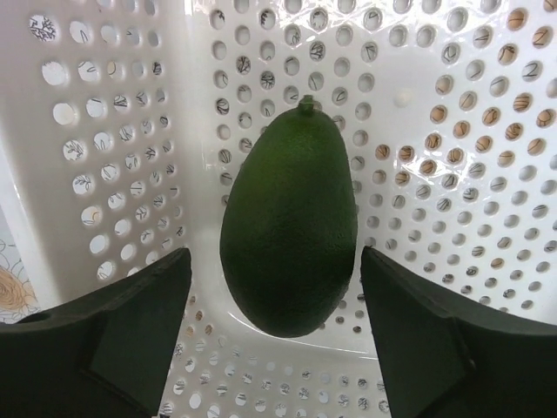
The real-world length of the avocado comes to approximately ten centimetres.
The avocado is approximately five centimetres in width.
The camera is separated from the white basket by fourteen centimetres.
